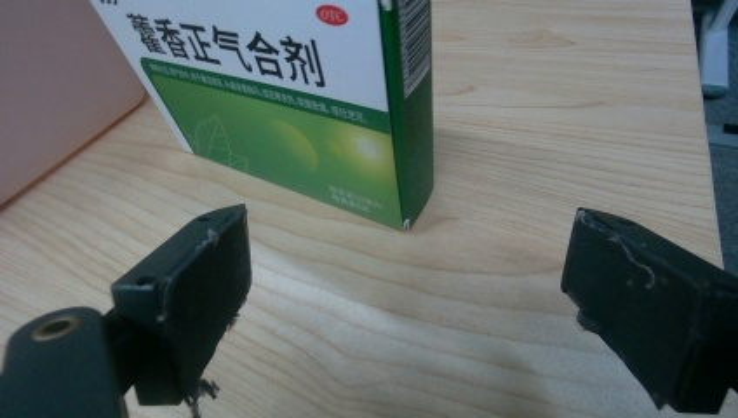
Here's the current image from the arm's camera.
the surface at x=201, y=230 range from camera: 8.0 cm.
depth of the surface at x=688, y=173: 15.3 cm.
depth of the surface at x=242, y=46: 12.4 cm.
the surface at x=110, y=215 depth: 18.7 cm.
